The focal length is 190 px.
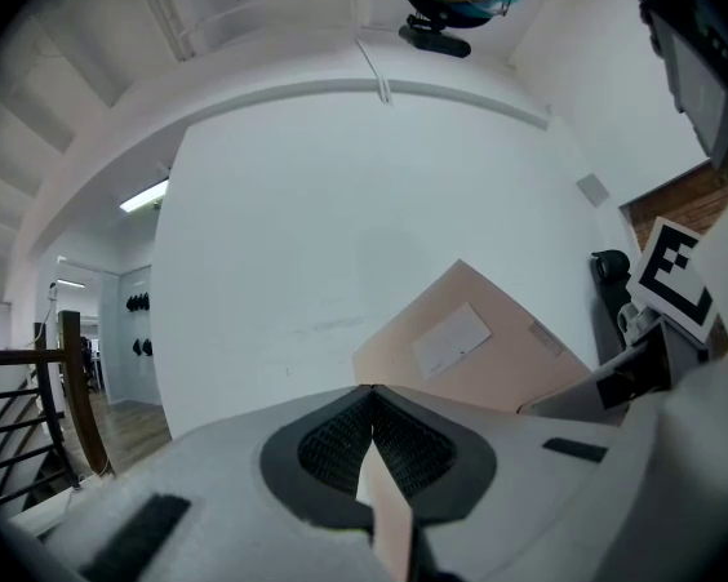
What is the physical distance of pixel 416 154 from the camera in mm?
676

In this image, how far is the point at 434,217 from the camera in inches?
24.78

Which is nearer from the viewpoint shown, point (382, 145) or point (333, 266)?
point (333, 266)

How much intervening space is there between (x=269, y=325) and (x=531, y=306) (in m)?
0.924

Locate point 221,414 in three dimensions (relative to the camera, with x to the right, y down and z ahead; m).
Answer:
(-0.457, 0.396, 0.482)

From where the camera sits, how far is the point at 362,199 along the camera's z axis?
621mm

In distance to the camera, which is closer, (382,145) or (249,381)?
(249,381)

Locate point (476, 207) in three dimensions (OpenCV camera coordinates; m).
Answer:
(0.436, -0.327, 0.654)

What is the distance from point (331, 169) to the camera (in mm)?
635

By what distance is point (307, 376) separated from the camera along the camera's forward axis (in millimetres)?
521

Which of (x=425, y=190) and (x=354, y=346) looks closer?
(x=354, y=346)

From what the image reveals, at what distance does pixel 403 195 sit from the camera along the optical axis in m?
0.635

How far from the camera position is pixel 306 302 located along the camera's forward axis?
1.820ft

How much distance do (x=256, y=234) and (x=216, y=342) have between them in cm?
36.9

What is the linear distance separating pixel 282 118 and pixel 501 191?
1033 millimetres

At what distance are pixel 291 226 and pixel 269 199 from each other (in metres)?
0.145

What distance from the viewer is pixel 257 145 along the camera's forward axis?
0.641 m

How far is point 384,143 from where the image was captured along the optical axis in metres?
0.674

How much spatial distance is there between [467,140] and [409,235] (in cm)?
65.4

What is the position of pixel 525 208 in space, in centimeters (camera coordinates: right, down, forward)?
(72.9, -37.5, 68.3)

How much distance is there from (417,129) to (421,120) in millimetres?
87
